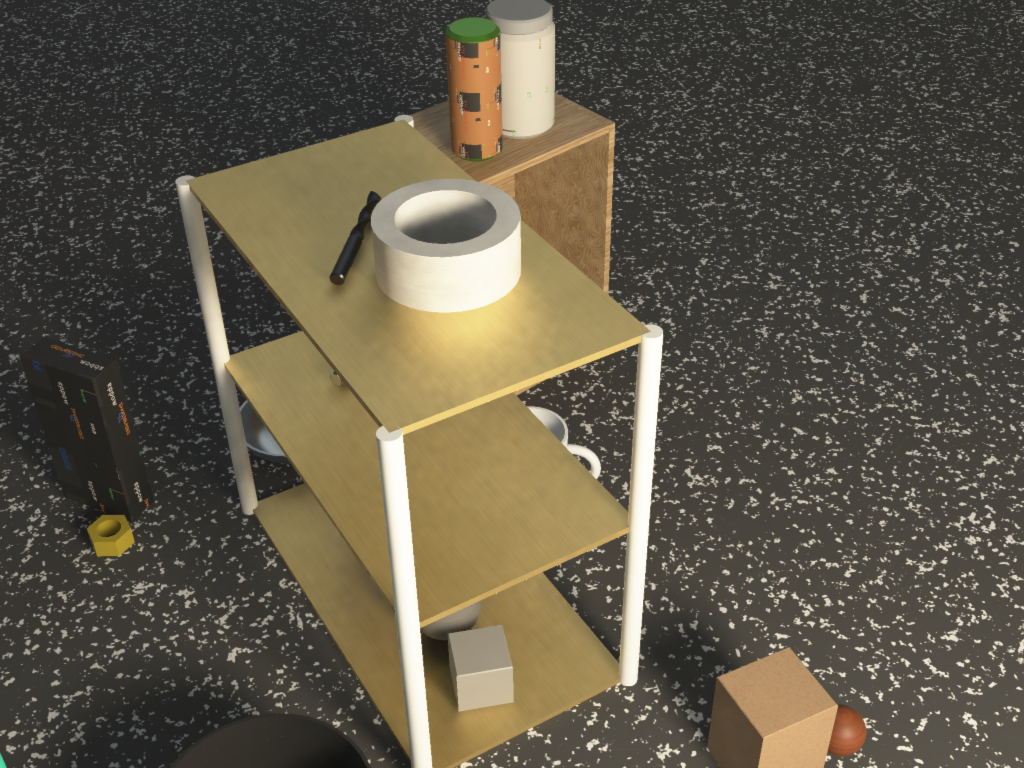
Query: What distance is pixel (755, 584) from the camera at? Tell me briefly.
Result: 1.25m.
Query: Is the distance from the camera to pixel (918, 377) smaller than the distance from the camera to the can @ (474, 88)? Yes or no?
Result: No.
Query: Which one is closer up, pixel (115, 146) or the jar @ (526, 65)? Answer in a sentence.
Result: The nearer one is the jar @ (526, 65).
